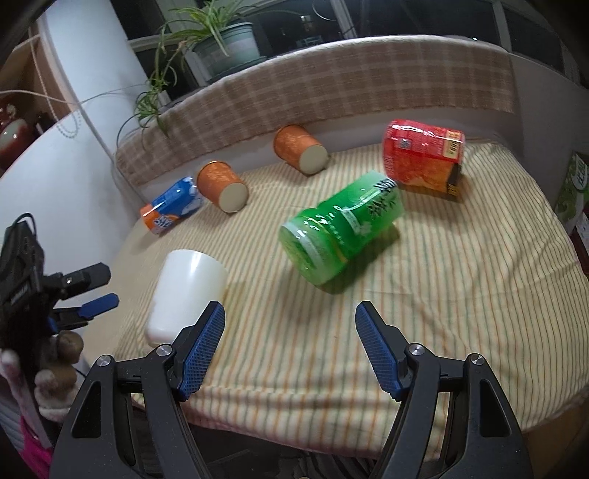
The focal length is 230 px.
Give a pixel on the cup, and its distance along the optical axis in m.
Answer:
(187, 290), 0.197 m

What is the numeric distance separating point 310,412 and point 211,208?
1.171ft

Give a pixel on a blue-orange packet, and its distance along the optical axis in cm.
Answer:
[171,210], 37.7 cm

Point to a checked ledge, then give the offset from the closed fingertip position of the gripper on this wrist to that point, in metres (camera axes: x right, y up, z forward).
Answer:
(331, 77), offset (0.064, 0.300, 0.153)

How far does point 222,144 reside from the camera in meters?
0.411

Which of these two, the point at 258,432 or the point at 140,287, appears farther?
the point at 140,287

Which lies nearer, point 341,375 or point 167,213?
point 341,375

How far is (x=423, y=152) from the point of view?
0.647 feet

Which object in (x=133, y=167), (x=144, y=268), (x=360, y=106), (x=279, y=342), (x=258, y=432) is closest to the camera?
(x=258, y=432)

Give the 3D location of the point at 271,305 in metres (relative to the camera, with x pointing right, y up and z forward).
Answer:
(-0.019, -0.060, 0.221)

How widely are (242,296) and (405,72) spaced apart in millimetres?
401

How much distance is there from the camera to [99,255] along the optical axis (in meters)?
0.437

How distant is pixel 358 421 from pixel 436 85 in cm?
44.7

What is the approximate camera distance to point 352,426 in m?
0.121

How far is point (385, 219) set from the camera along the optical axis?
0.200 meters

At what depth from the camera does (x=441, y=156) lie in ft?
0.606

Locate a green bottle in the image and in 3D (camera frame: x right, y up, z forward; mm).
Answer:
(339,230), at (39, 11, 180)

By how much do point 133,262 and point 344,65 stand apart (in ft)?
1.722

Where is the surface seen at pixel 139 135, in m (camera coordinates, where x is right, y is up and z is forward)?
(-0.358, 0.259, 0.404)

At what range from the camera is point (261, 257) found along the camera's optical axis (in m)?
0.268

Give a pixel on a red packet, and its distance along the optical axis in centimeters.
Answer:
(423, 158), 20.0 centimeters

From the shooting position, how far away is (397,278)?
19.1cm
